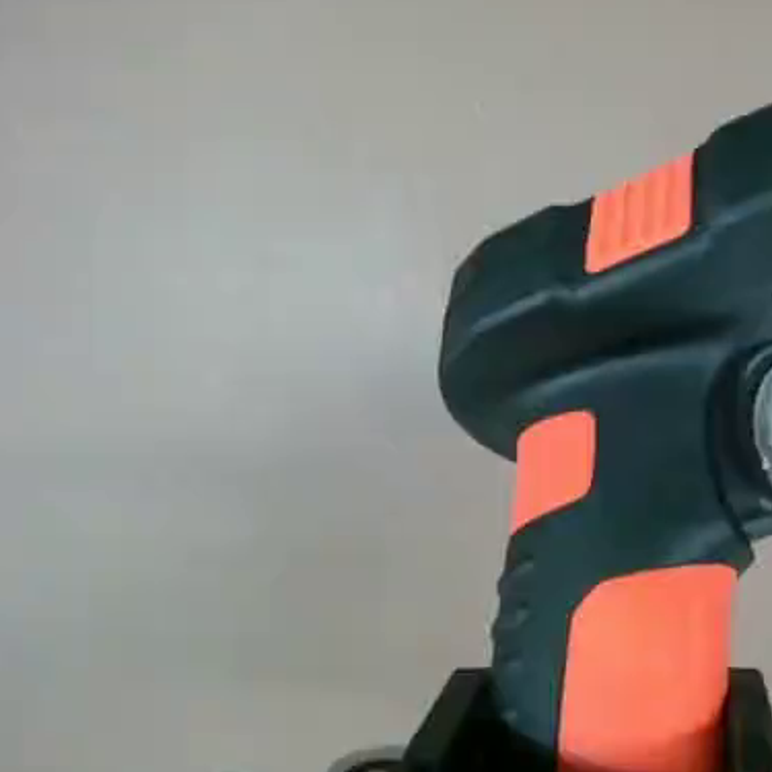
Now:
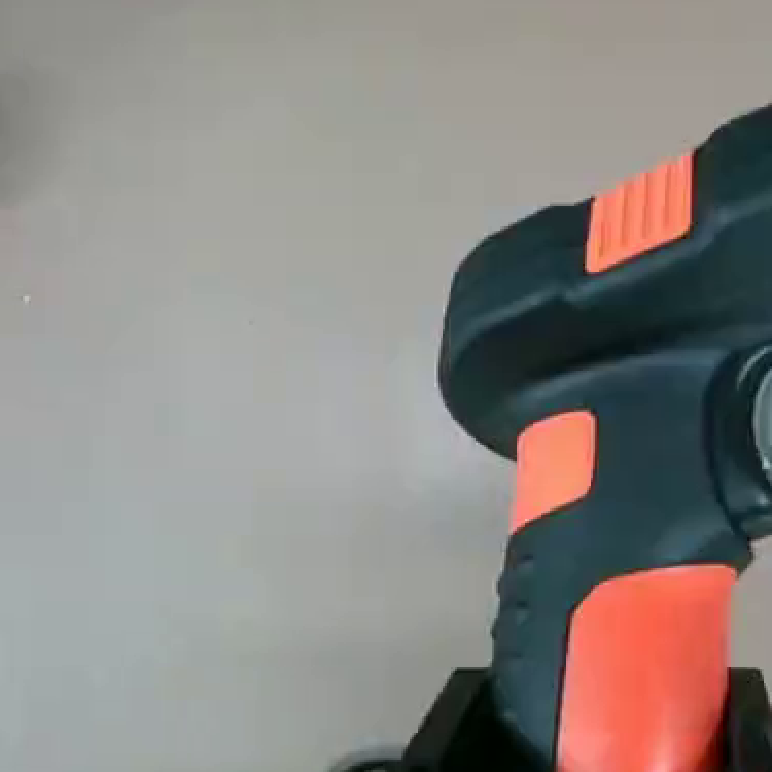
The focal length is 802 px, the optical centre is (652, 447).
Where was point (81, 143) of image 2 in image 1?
[22, 0]
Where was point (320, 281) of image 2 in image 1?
[354, 245]
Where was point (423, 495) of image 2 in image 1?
[464, 505]
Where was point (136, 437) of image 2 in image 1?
[100, 388]
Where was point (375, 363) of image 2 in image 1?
[418, 352]
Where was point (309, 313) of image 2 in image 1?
[338, 281]
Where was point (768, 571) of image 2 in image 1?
out of view
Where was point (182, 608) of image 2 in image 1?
[155, 590]
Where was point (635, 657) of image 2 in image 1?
moved
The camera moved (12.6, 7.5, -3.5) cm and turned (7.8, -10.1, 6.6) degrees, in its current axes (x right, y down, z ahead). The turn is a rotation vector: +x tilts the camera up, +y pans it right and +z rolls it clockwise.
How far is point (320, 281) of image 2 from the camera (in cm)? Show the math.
Same point in image 1: (354, 245)
Lens distortion: small
Without the rotation = (354, 245) rotated by (-7.8, 10.1, -6.6) degrees = (498, 390)
Disparity in x = 498 - 320 = 178 px
Pixels from centre = 498 - 652 = -154 px
Depth = (focal length × move right - pixels from centre × move ahead) / disparity = (802 × 12.6 - (-154) × (-3.5)) / 178 = (10105.2 - 539) / 178 = 9566.2 / 178 = 53.7 cm
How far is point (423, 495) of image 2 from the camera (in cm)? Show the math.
Same point in image 1: (464, 505)
Lens distortion: small
Without the rotation = (464, 505) rotated by (-7.8, 10.1, -6.6) degrees = (620, 627)
Disparity in x = 620 - 423 = 197 px
Pixels from centre = 620 - 652 = -32 px
Depth = (focal length × move right - pixels from centre × move ahead) / disparity = (802 × 12.6 - (-32) × (-3.5)) / 197 = (10105.2 - 112) / 197 = 9993.2 / 197 = 50.7 cm
